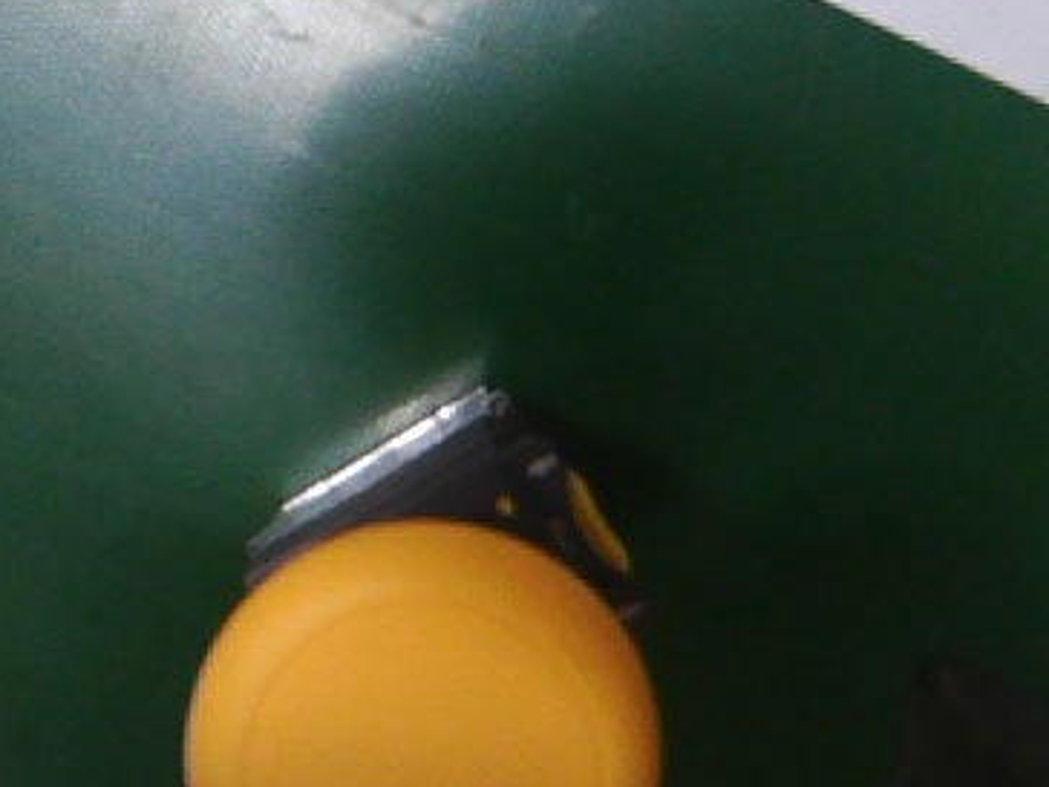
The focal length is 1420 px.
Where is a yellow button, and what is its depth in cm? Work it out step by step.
Location: (427, 730)
Endpoints: (185, 755), (658, 755)
Size in the image = 658 - 185 = 473 px
Actual size ≈ 3.9 cm
Depth = focal length * actual size / size in the image = 1420 * 3.9 / 473 = 11.7 cm
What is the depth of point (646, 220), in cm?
17.7
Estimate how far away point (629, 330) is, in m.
0.179
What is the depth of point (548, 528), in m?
0.161
